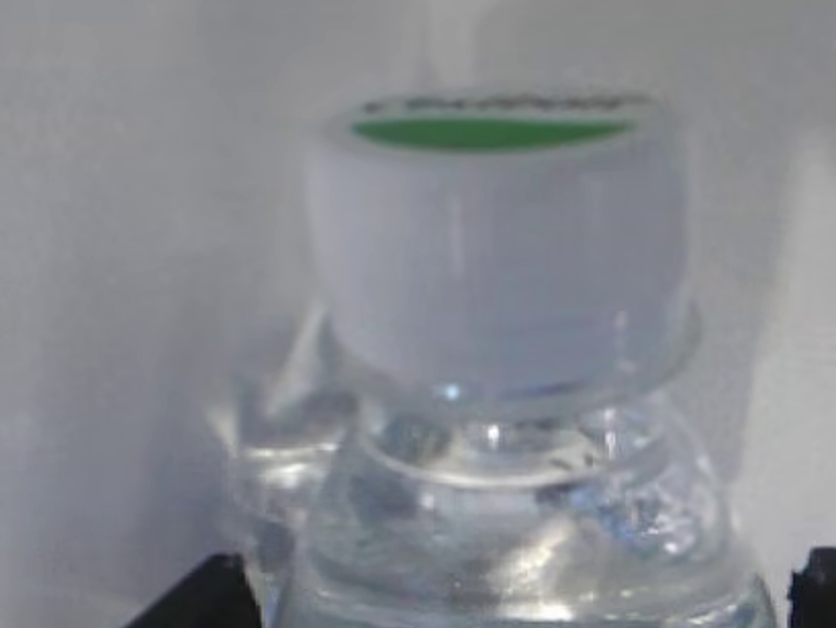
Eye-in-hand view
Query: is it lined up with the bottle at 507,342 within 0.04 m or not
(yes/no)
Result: Yes
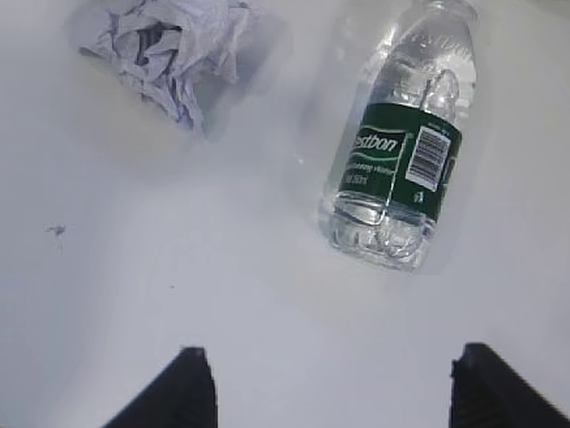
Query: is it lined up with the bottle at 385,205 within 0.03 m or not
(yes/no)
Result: No
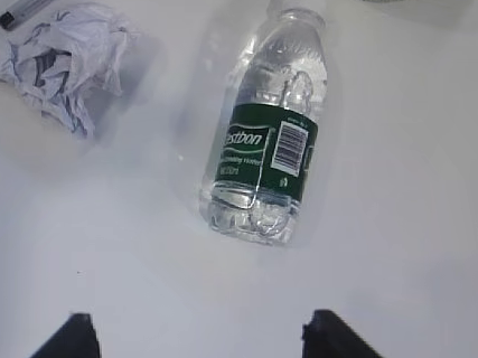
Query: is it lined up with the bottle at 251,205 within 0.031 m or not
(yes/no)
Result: No
